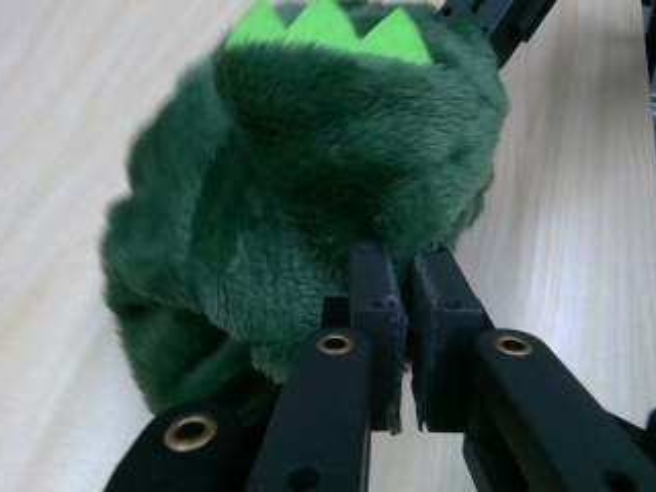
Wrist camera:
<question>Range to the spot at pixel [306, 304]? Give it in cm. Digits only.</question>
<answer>9.7</answer>
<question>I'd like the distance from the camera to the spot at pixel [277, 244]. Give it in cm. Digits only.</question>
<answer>10.2</answer>
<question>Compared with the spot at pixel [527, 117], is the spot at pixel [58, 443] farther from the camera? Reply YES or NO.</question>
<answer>NO</answer>
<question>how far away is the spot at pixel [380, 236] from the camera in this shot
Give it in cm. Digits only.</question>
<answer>9.9</answer>
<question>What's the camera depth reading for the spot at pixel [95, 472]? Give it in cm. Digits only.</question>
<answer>15.4</answer>
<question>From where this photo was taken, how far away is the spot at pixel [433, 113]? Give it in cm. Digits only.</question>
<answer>9.1</answer>
